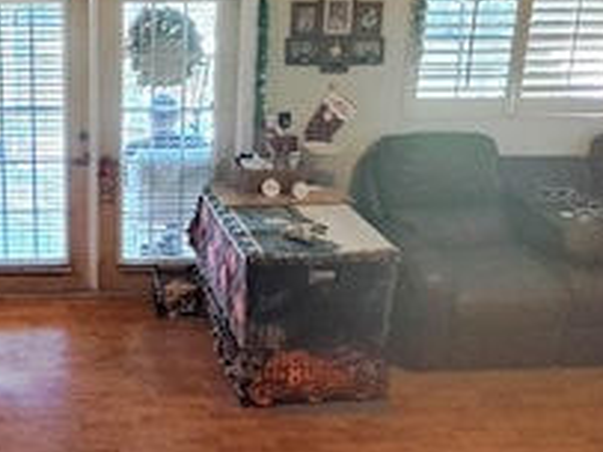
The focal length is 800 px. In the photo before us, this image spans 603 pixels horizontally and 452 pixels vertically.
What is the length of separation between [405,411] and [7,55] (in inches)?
104

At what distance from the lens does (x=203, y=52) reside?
14.4 ft

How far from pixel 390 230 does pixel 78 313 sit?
1757mm

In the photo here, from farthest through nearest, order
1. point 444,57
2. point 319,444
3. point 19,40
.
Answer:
point 444,57 → point 19,40 → point 319,444

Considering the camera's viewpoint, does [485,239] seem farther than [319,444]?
Yes

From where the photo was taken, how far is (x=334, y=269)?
358 centimetres

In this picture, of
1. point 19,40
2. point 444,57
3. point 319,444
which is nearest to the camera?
point 319,444

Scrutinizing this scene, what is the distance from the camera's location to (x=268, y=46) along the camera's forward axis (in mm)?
4441

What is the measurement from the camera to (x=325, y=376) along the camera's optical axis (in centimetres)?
371

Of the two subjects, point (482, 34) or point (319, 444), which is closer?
point (319, 444)

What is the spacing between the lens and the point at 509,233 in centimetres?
476

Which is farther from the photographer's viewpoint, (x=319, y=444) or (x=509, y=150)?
(x=509, y=150)

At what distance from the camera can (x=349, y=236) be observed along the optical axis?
3820 mm

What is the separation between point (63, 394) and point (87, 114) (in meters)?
1.57

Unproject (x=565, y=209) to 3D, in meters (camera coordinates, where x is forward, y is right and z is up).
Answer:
(4.65, 1.30, 0.10)

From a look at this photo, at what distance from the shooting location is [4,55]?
406 cm

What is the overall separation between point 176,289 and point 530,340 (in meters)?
1.74

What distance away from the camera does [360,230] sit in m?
3.92

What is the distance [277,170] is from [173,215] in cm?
70

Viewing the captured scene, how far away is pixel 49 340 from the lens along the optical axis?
4.03 m

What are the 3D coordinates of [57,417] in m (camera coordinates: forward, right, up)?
(3.35, -1.04, -0.83)

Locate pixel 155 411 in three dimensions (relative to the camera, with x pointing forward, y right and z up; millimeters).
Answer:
(3499, -643, -809)

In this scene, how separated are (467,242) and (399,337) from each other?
2.32 ft
